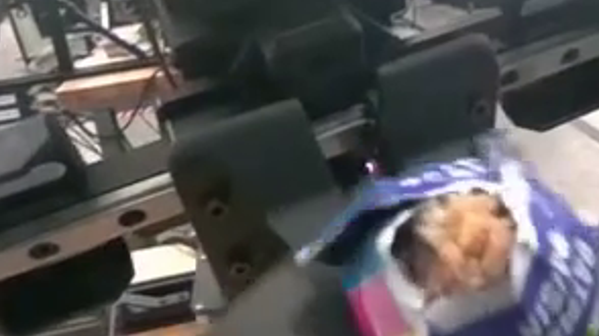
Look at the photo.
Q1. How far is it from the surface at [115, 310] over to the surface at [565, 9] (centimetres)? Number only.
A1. 68.5

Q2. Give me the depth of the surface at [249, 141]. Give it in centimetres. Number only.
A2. 14.3

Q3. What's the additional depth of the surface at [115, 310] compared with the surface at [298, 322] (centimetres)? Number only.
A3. 70.4

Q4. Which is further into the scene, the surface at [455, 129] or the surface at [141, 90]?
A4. surface at [141, 90]

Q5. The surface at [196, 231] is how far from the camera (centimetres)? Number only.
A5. 15.6

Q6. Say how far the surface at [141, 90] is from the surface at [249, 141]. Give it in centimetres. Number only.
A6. 186.1

